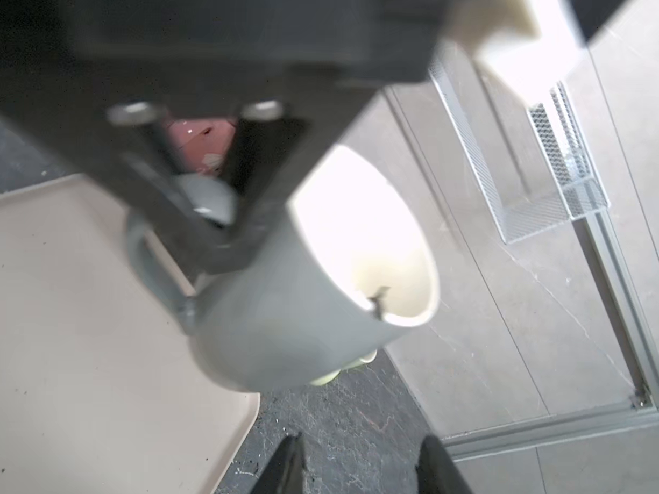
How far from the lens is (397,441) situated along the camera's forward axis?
2.030ft

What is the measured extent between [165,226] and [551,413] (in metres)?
0.840

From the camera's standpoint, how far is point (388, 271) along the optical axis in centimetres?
17.3

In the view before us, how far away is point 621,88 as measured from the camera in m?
0.463

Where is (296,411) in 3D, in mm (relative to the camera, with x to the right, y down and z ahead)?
(-38, 189, 452)

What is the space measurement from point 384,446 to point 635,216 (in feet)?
1.698

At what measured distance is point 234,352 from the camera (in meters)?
0.144

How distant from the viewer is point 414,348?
73.0cm

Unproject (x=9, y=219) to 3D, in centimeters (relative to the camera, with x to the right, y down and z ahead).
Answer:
(-23.2, -1.9, 28.8)

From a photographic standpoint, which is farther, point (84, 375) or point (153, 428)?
point (153, 428)

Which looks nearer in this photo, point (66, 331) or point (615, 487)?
point (66, 331)

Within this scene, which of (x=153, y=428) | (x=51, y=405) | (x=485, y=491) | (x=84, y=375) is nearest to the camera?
(x=51, y=405)

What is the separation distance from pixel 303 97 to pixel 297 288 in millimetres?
64

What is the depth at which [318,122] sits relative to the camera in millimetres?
72

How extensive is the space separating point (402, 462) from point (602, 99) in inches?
23.94

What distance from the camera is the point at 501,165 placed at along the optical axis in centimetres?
54.8

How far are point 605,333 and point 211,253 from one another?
0.734 metres

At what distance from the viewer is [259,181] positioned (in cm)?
9.1

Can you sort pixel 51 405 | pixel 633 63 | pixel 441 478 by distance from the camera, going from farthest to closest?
pixel 633 63 > pixel 51 405 > pixel 441 478

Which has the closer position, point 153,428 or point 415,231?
point 415,231

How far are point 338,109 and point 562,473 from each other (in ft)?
2.684

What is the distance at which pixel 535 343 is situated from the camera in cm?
64.9

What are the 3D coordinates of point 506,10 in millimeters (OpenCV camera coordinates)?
(44, -55, 86)
